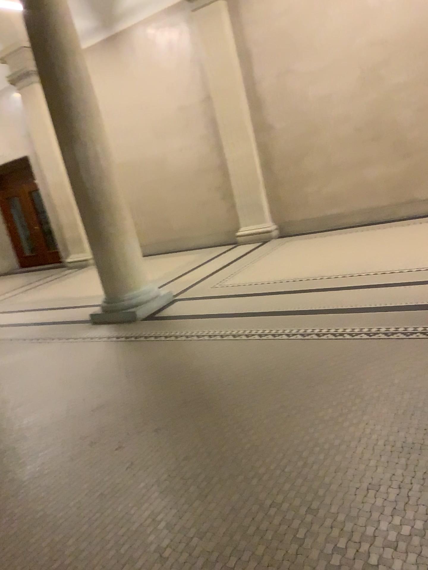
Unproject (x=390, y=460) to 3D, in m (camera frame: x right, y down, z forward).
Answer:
(0.77, 0.79, 2.06)

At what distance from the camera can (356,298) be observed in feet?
13.8

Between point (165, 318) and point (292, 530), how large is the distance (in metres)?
3.26

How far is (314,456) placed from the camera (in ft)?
7.27

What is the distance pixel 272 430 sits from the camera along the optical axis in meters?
2.51

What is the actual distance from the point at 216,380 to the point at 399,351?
3.96 feet

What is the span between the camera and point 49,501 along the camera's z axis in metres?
2.35

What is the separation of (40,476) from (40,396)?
47.7 inches

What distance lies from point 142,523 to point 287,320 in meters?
2.37

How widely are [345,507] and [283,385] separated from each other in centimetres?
114

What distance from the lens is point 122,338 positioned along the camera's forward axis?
4.64 meters

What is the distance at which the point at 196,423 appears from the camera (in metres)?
2.76

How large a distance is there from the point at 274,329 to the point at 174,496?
202cm

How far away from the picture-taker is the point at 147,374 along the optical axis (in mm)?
3639

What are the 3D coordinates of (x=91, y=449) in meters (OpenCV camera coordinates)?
(-0.70, 0.98, 2.73)

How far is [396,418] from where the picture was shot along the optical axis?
2348 millimetres

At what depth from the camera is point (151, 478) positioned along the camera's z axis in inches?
91.8

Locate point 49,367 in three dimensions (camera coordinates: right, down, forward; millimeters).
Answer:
(-1492, 808, 4328)
